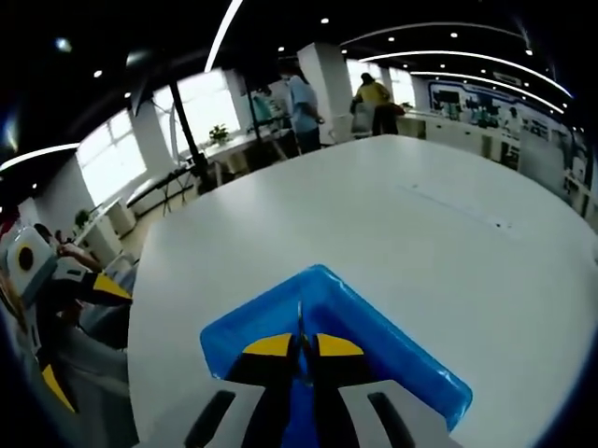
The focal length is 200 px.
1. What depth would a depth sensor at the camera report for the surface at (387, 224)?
Approximately 28.2 centimetres.
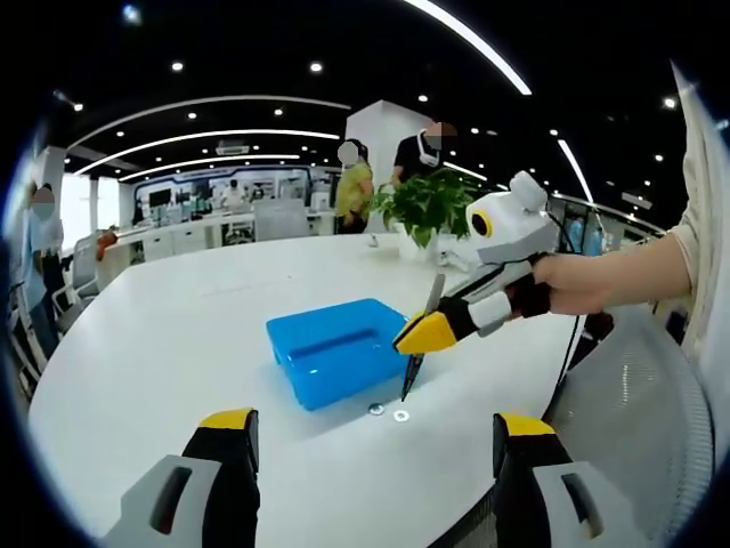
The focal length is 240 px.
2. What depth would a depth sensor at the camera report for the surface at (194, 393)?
Approximately 20.3 centimetres.
